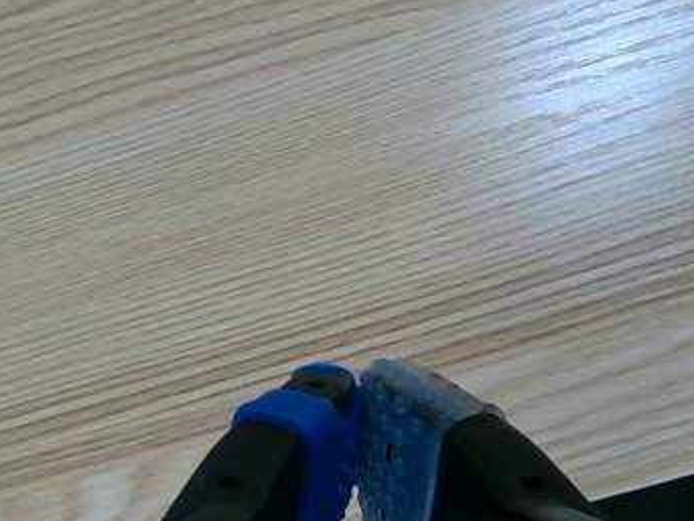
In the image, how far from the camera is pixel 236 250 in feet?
0.632

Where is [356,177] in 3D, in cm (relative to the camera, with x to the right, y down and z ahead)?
(0.2, -1.9, 19.5)

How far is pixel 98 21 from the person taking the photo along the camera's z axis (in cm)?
21.5

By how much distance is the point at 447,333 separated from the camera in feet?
0.597

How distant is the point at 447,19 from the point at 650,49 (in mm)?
48

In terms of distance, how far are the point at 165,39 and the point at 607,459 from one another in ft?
0.487

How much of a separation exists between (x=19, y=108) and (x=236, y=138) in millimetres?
60

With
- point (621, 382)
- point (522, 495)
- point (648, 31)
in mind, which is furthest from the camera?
point (648, 31)

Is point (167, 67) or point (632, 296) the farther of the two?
point (167, 67)

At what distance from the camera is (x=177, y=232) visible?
195 mm

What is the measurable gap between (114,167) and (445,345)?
0.307ft

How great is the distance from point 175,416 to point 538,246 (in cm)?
9.2

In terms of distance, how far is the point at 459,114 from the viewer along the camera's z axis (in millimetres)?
197

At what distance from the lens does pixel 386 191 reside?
193mm

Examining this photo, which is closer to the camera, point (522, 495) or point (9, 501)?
point (522, 495)

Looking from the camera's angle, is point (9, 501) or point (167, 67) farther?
point (167, 67)

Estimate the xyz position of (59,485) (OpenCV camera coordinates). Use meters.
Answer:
(-0.068, 0.053, 0.180)

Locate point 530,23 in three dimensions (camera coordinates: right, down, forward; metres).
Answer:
(0.043, -0.056, 0.202)

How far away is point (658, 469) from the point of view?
16.9 centimetres

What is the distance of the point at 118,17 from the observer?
0.704 ft

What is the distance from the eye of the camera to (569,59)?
19.8cm

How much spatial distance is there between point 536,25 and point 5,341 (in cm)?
15.0

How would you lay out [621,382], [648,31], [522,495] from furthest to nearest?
[648,31] > [621,382] > [522,495]
